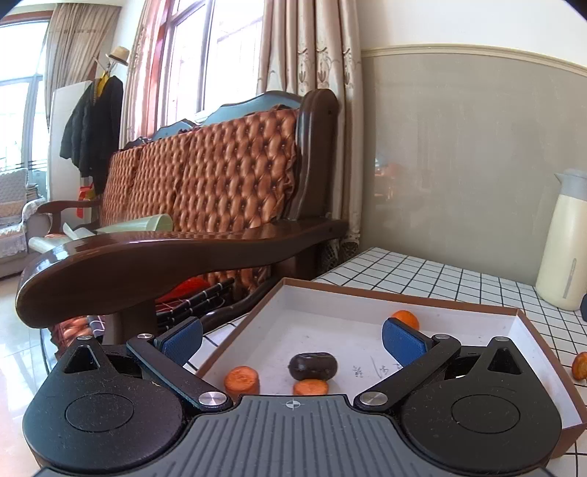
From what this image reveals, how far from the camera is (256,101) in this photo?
72.1 cm

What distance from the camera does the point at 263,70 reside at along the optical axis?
714mm

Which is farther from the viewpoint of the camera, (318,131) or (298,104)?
(298,104)

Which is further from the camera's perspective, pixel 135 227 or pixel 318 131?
pixel 135 227

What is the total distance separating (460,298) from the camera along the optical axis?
1.334 feet

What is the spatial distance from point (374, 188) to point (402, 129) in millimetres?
178

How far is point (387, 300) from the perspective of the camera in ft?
1.049

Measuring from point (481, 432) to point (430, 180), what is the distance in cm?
66.3

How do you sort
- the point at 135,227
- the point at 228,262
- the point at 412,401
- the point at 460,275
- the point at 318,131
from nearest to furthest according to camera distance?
the point at 412,401 < the point at 228,262 < the point at 460,275 < the point at 318,131 < the point at 135,227

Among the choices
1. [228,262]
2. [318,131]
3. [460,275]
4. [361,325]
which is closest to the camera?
[361,325]

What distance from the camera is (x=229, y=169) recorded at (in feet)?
2.344

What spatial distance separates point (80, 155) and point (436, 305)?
7.470ft

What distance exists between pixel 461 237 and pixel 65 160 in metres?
2.878

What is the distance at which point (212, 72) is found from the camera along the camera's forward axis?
3.858 feet

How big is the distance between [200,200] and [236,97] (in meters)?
0.663

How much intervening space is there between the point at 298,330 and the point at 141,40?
211.0 centimetres

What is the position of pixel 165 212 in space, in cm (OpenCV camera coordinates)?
(-46.4, -14.8, 91.5)

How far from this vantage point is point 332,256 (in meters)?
0.733

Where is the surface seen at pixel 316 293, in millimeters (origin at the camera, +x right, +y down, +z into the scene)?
(29, 51, 346)

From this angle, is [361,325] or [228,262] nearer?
[361,325]

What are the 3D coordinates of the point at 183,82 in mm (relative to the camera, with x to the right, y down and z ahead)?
(-727, -1136, 1462)

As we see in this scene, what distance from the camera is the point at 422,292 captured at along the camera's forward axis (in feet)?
1.427

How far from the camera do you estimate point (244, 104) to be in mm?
752
